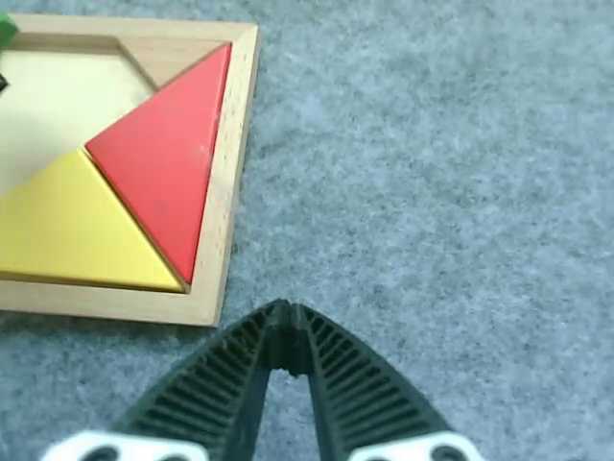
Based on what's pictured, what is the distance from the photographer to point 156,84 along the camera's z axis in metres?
0.166

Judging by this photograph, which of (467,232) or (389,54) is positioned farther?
(389,54)

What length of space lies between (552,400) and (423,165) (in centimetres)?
8.9

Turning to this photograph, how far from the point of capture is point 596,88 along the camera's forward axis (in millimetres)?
170

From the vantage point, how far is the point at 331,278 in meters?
0.151

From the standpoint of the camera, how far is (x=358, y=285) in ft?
0.493

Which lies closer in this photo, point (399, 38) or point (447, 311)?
point (447, 311)

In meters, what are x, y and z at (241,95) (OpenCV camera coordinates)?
(-0.029, -0.051, 0.164)

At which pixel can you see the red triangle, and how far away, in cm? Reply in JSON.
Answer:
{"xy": [168, 163], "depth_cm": 15.6}

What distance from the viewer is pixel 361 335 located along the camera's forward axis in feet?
0.478

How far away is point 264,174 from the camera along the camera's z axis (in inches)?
6.41

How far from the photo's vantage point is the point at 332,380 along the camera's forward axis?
0.093m

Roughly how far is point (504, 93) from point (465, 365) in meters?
0.105

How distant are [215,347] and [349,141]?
0.316ft

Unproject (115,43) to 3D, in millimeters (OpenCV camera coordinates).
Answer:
(-82, -75, 175)

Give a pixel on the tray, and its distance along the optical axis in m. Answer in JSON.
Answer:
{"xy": [228, 144], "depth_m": 0.158}

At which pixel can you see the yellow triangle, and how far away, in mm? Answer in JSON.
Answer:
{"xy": [67, 231], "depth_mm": 149}

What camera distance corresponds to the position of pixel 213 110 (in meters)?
0.162

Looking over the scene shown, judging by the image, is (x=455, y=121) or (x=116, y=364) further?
(x=455, y=121)

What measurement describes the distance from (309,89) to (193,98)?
0.148 ft
